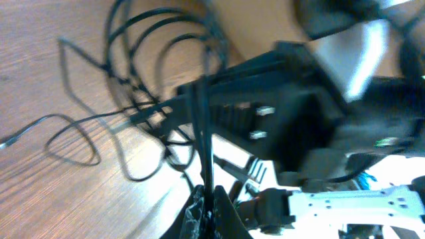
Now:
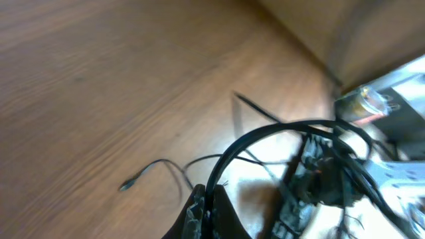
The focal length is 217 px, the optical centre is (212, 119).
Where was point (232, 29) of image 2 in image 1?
[192, 49]
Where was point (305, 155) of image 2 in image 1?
[247, 180]
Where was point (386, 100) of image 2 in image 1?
hidden
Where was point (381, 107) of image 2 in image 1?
hidden
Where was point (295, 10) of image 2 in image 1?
[251, 42]
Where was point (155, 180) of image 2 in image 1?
[88, 204]
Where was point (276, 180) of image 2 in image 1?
hidden
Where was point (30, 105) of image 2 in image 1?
out of view
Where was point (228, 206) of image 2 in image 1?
on the gripper
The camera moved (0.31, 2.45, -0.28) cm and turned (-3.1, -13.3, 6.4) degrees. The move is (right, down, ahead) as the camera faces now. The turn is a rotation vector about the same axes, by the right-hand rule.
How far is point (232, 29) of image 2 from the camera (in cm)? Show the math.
Match in image 1: (192, 49)
Lens distortion: small
With the camera's turn undone = (192, 49) rotated by (3.1, 13.3, -6.4) degrees = (234, 36)
Parallax in y = 36 - 29 = 7 px, too small to triangulate
Estimated depth ≈ 67.2 cm
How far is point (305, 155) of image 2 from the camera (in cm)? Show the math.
Match in image 1: (247, 180)
Lens distortion: small
With the camera's turn undone = (247, 180) rotated by (3.1, 13.3, -6.4) degrees = (307, 164)
Parallax in y = 164 - 155 = 9 px, too small to triangulate
Estimated depth ≈ 56.3 cm
